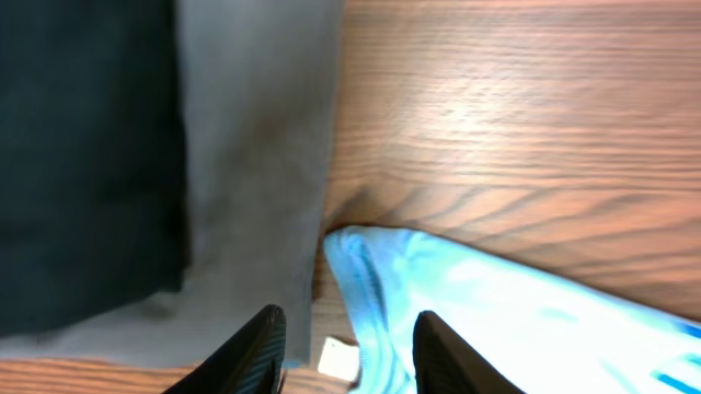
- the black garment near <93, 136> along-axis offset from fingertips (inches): 1.3
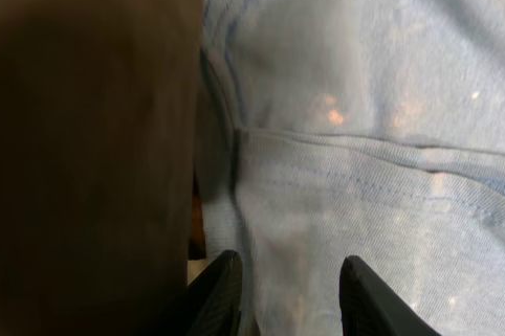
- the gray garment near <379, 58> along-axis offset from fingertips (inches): 1.7
